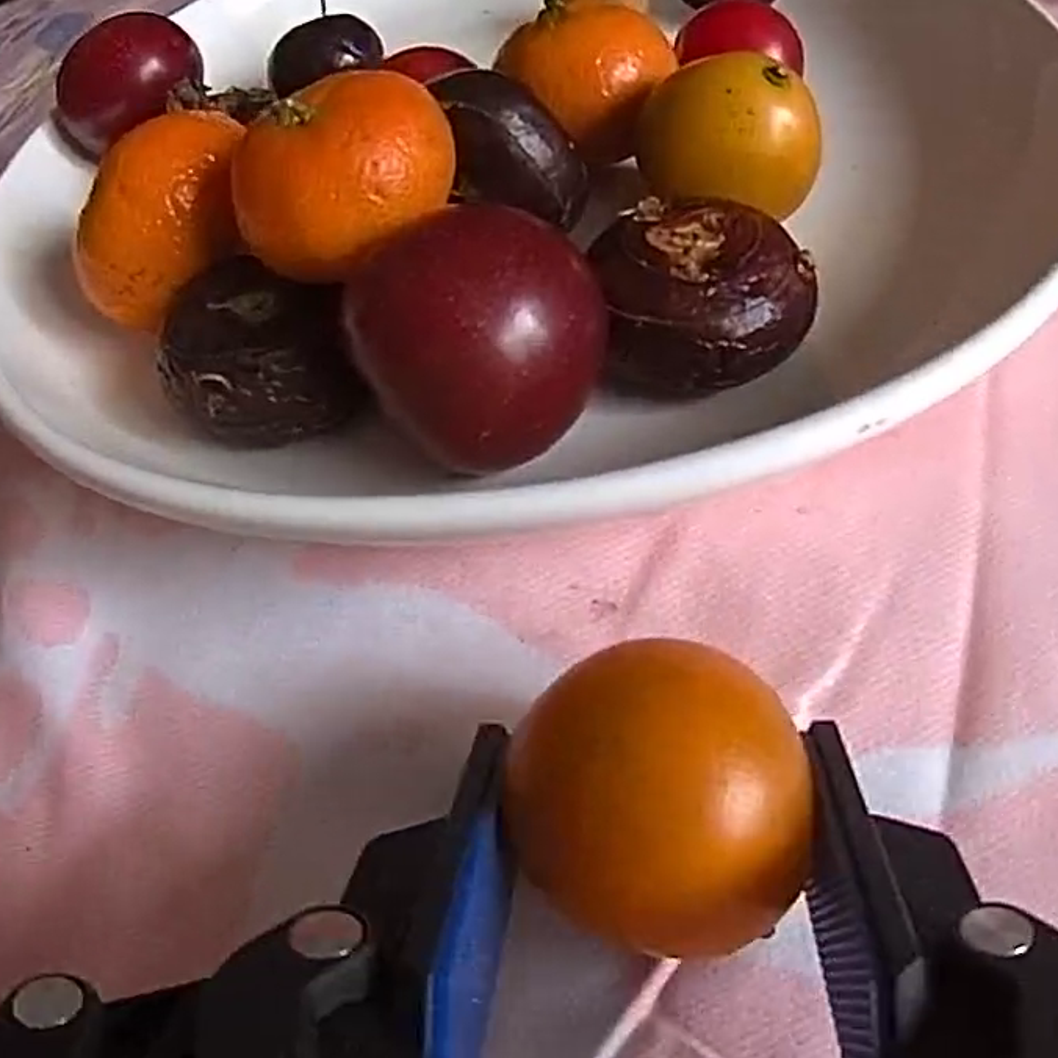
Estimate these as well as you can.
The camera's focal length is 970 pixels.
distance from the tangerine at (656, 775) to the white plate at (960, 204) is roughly 14 centimeters
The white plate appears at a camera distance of 19 centimeters.
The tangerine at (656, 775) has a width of 3 centimeters.
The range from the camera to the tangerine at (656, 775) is 10 centimeters.
